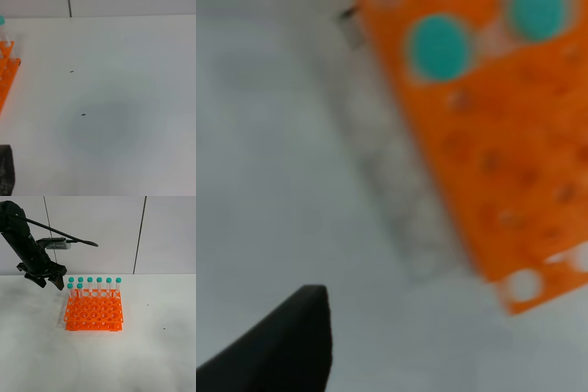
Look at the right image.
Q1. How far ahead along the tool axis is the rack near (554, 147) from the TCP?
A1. Approx. 0.133 meters.

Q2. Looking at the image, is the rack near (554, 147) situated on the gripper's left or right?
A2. Going by the photo, right.

